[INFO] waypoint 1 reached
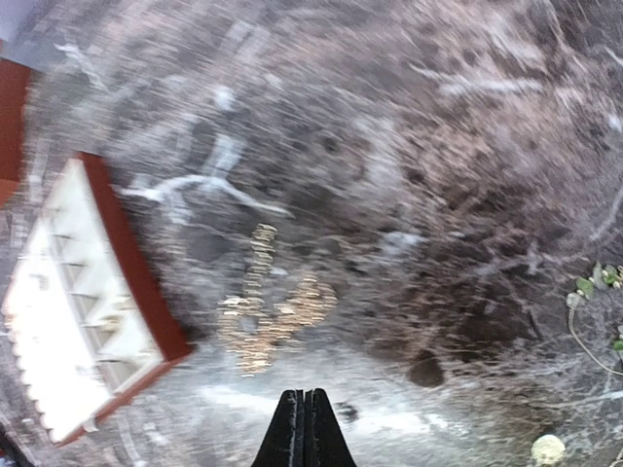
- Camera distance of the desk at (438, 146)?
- 12.8 cm
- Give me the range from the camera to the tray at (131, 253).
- 17.8 cm
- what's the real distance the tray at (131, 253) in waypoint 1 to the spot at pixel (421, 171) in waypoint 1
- 16.1 cm
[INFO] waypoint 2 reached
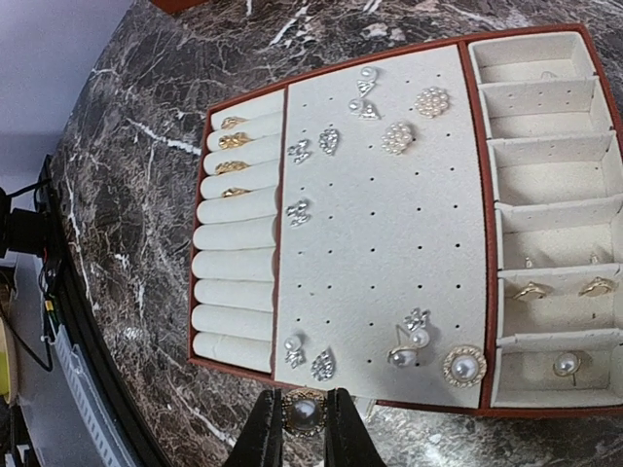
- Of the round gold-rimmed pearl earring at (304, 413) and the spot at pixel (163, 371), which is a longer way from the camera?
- the spot at pixel (163, 371)
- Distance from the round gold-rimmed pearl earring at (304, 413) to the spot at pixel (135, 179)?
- 26.5 cm
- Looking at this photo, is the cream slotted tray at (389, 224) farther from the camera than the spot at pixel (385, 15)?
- no
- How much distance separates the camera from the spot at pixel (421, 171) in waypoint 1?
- 13.0 cm
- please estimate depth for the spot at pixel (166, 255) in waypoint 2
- 23.2 cm
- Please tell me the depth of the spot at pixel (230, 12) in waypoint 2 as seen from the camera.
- 24.7 cm
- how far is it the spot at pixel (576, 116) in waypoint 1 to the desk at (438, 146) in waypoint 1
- 6.8 cm
